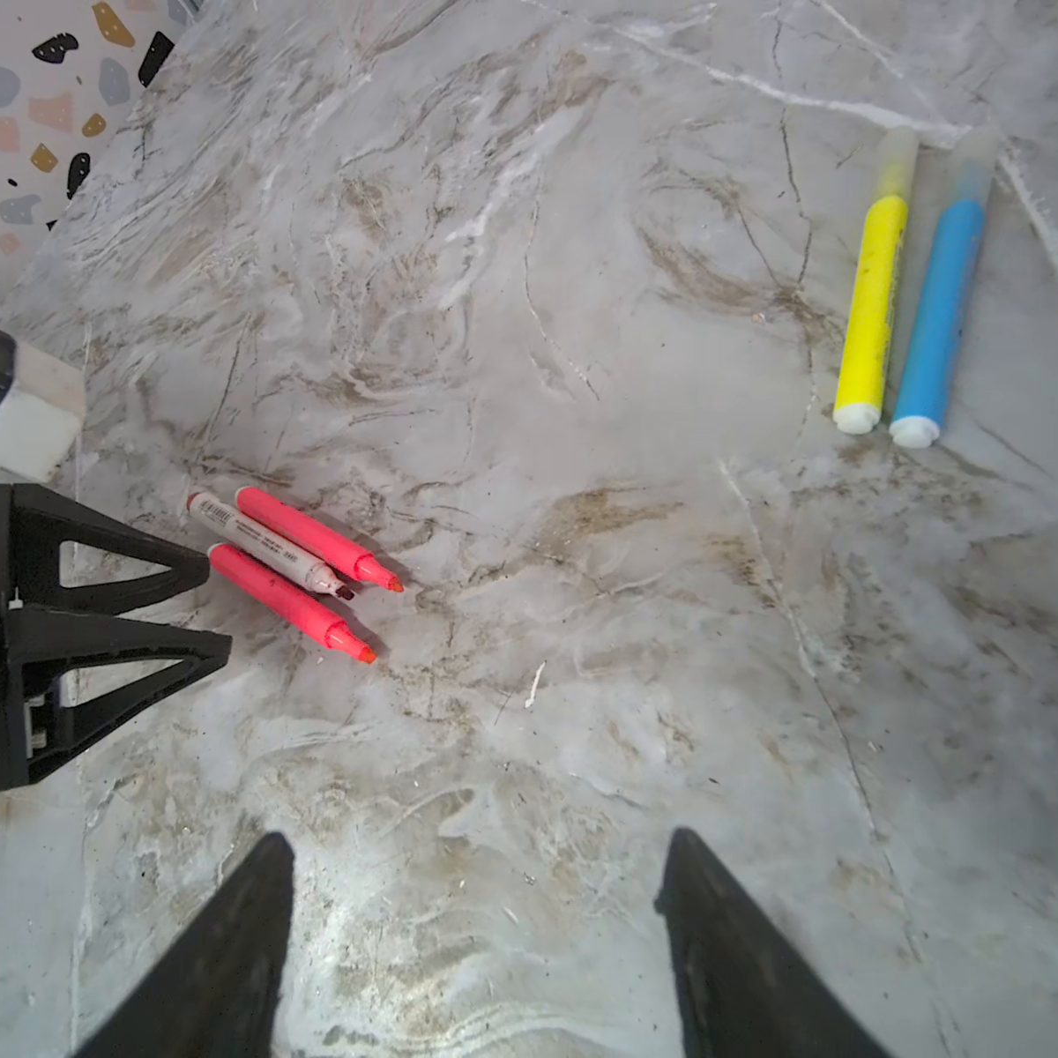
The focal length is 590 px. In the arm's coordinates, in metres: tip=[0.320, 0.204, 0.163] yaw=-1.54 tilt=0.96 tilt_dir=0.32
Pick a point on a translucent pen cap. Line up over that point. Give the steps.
Translucent pen cap: pixel (899, 148)
Going straight down, the gripper lands at: (624, 835)
Offset right in the image ~ 0.152 m
Offset up in the image ~ 0.258 m
Image right, in the arm's axes = (cos(yaw), sin(yaw)) = (cos(-1.54), sin(-1.54)) = (0.031, -1.000)
Image up, in the arm's axes = (-sin(yaw), cos(yaw)) = (1.000, 0.031)
Move = offset right * image right + offset up * image up = 0.152 * (0.031, -1.000) + 0.258 * (1.000, 0.031) = (0.263, -0.144) m
Goal = tip + move = (0.320, 0.204) + (0.263, -0.144) = (0.583, 0.060) m
Length of the move = sqrt(0.263**2 + (-0.144)**2) = 0.300 m
Lined up before the move (within 0.02 m)? 0.300 >= 0.02, so no
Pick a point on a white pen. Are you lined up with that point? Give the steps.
White pen: pixel (271, 548)
Going straight down, the gripper lands at: (624, 835)
Offset right in the image ~ -0.164 m
Offset up in the image ~ 0.125 m
Image right, in the arm's axes = (cos(yaw), sin(yaw)) = (cos(-1.54), sin(-1.54)) = (0.031, -1.000)
Image up, in the arm's axes = (-sin(yaw), cos(yaw)) = (1.000, 0.031)
Move = offset right * image right + offset up * image up = -0.164 * (0.031, -1.000) + 0.125 * (1.000, 0.031) = (0.120, 0.168) m
Goal = tip + move = (0.320, 0.204) + (0.120, 0.168) = (0.440, 0.372) m
Length of the move = sqrt(0.120**2 + 0.168**2) = 0.206 m
Lined up (within 0.02 m)? 0.206 >= 0.02, so no
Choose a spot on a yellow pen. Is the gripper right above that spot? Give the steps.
Yellow pen: pixel (858, 406)
Going straight down, the gripper lands at: (624, 835)
Offset right in the image ~ 0.106 m
Offset up in the image ~ 0.138 m
Image right, in the arm's axes = (cos(yaw), sin(yaw)) = (cos(-1.54), sin(-1.54)) = (0.031, -1.000)
Image up, in the arm's axes = (-sin(yaw), cos(yaw)) = (1.000, 0.031)
Move = offset right * image right + offset up * image up = 0.106 * (0.031, -1.000) + 0.138 * (1.000, 0.031) = (0.141, -0.102) m
Goal = tip + move = (0.320, 0.204) + (0.141, -0.102) = (0.461, 0.102) m
Length of the move = sqrt(0.141**2 + (-0.102)**2) = 0.174 m
Lined up (within 0.02 m)? 0.174 >= 0.02, so no
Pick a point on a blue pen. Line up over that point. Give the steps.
Blue pen: pixel (923, 398)
Going straight down, the gripper lands at: (624, 835)
Offset right in the image ~ 0.126 m
Offset up in the image ~ 0.135 m
Image right, in the arm's axes = (cos(yaw), sin(yaw)) = (cos(-1.54), sin(-1.54)) = (0.031, -1.000)
Image up, in the arm's axes = (-sin(yaw), cos(yaw)) = (1.000, 0.031)
Move = offset right * image right + offset up * image up = 0.126 * (0.031, -1.000) + 0.135 * (1.000, 0.031) = (0.139, -0.122) m
Goal = tip + move = (0.320, 0.204) + (0.139, -0.122) = (0.459, 0.082) m
Length of the move = sqrt(0.139**2 + (-0.122)**2) = 0.185 m
Lined up before the move (within 0.02 m)? 0.185 >= 0.02, so no
